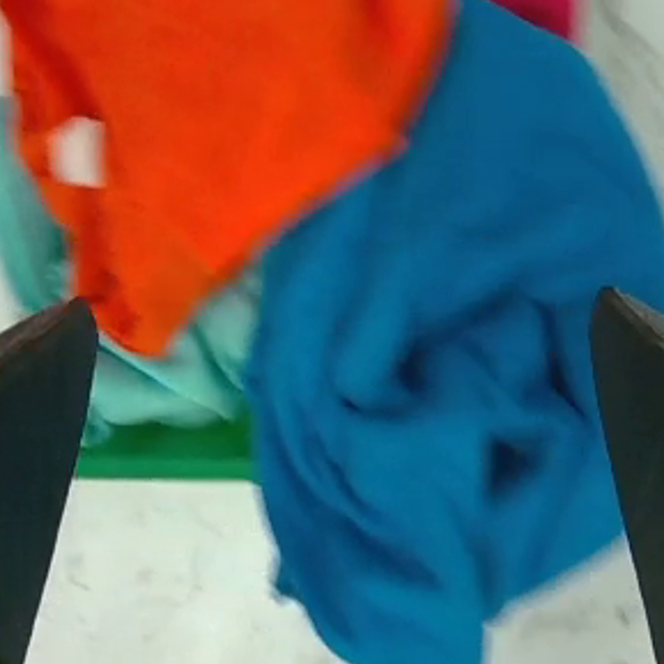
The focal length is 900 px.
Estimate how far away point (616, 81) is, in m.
0.41
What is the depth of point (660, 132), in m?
0.40
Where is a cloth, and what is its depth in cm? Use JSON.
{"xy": [435, 474], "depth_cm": 28.9}
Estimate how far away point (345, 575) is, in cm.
30.3
